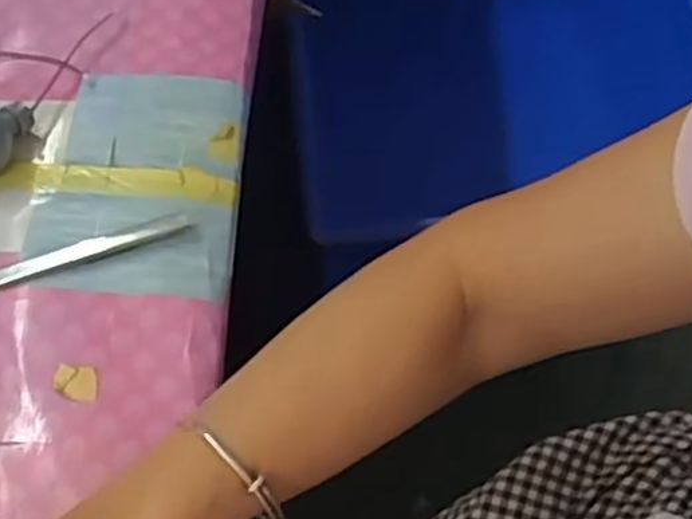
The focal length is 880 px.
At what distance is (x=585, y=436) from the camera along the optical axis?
556mm

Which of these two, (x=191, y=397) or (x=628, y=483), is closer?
(x=191, y=397)

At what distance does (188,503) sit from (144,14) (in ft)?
1.078

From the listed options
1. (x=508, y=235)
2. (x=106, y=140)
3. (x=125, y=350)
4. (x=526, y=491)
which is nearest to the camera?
(x=508, y=235)

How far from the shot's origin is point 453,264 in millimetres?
385

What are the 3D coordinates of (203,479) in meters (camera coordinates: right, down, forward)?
(-0.054, 0.083, 0.329)

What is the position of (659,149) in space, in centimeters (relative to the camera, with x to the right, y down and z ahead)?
(12.2, -4.3, 34.2)

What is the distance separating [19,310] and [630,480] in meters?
0.352

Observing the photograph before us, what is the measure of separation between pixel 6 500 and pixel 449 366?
0.672ft

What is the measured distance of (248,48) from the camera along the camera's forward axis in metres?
0.533

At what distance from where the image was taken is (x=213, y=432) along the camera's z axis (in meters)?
0.343

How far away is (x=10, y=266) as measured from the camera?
1.442ft

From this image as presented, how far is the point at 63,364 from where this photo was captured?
1.363 ft

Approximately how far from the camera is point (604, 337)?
0.373 metres

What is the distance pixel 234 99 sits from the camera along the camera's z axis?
51.6 cm

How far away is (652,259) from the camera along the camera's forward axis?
34.8cm

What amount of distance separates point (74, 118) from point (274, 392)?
221 mm

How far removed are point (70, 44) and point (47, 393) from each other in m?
0.230

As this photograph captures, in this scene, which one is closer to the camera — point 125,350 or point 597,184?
point 597,184

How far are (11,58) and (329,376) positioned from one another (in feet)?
0.980

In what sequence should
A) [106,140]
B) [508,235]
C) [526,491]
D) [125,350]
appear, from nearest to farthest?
[508,235], [125,350], [106,140], [526,491]

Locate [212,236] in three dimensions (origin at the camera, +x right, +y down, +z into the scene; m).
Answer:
(-0.070, -0.012, 0.461)

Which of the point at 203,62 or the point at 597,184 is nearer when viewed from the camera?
the point at 597,184
